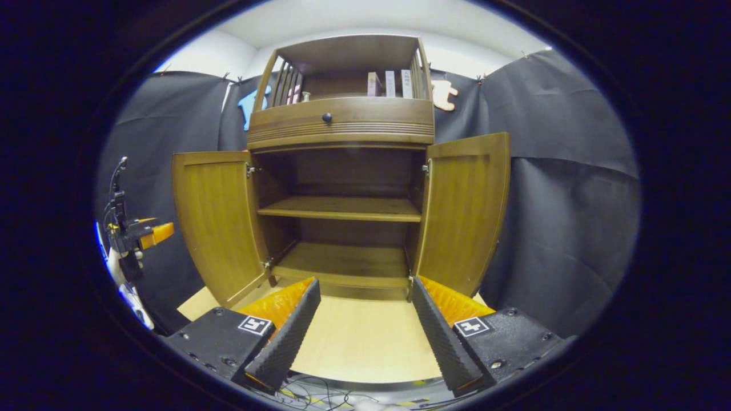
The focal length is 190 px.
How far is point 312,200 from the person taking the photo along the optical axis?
703mm

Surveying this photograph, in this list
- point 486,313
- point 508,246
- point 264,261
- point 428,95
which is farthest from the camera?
point 508,246

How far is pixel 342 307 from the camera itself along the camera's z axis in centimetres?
57.6

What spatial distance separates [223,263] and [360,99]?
0.656 m

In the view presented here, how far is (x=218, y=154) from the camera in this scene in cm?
35.5

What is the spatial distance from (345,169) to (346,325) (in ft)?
2.372

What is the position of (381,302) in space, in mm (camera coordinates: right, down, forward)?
(56, 400, 611)

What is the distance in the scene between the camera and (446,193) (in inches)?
14.40

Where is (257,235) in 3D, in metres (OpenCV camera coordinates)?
(-0.384, 0.103, 0.555)

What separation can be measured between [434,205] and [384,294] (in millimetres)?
466

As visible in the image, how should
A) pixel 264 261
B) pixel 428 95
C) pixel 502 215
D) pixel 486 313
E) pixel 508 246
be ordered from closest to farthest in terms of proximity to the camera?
pixel 486 313, pixel 502 215, pixel 428 95, pixel 264 261, pixel 508 246

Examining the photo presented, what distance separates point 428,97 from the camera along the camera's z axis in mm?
399

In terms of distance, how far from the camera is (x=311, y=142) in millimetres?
449

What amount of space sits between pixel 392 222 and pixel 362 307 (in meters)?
0.480

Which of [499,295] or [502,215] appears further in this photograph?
[499,295]

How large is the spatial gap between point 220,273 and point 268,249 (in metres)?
0.260

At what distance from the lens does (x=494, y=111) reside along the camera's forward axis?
762mm

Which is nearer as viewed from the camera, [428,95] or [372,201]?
[428,95]

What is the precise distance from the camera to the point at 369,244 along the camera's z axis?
36.37 inches

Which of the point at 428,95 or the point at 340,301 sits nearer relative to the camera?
the point at 428,95

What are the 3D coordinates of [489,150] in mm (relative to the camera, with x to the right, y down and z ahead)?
(175, -95, 204)

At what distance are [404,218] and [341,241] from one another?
1.663 feet

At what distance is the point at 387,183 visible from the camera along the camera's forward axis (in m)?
0.826
